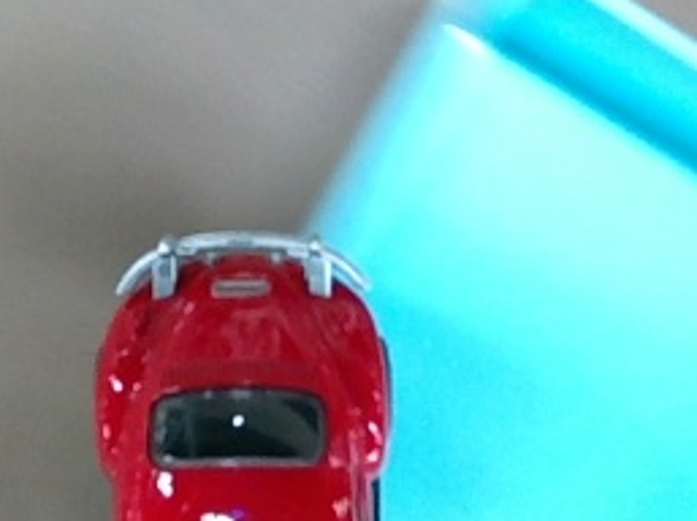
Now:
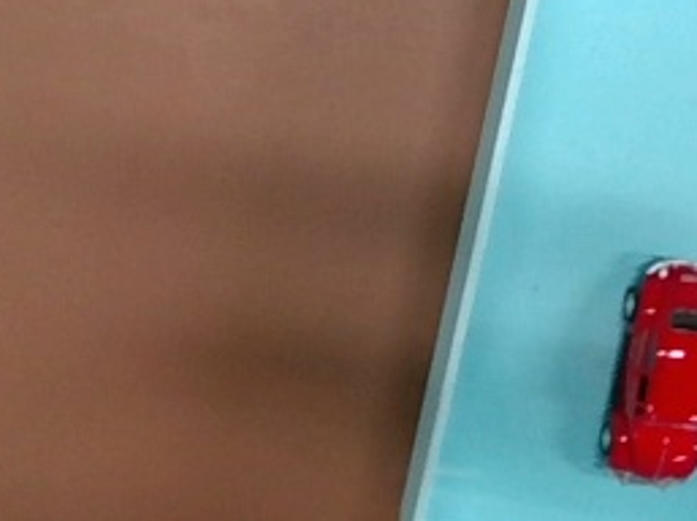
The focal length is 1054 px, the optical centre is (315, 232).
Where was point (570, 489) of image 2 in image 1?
out of view
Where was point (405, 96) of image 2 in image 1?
[221, 153]
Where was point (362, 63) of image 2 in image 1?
[176, 89]
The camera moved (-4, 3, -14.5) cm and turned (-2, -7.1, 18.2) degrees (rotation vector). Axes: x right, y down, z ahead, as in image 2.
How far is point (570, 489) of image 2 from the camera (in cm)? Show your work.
In image 1: out of view, so can't triangulate
Depth ≈ 53.5 cm
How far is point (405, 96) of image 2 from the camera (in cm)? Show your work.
In image 1: (221, 153)
Lens distortion: small
With the camera's turn undone = (221, 153) rotated by (2, 7.1, -18.2) degrees = (324, 130)
Disparity in x = 324 - 405 = -81 px
Pixels from centre = 324 - 315 = 9 px
Depth = (focal length · move right - pixels from centre · move ahead) / disparity = (1054 · (-4) - 9 · (-14.5)) / (-81) = (-4216 - (-130.5)) / (-81) = -4085.5 / (-81) = 50.4 cm
